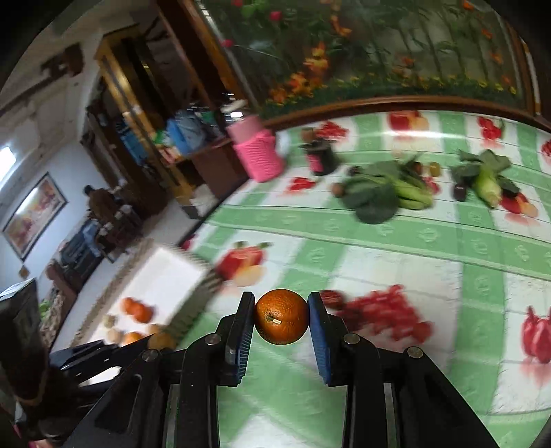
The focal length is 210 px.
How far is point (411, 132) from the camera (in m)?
0.33
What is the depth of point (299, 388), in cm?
15.2
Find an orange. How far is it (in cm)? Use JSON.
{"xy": [281, 317], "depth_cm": 10.4}
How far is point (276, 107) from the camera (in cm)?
115.5
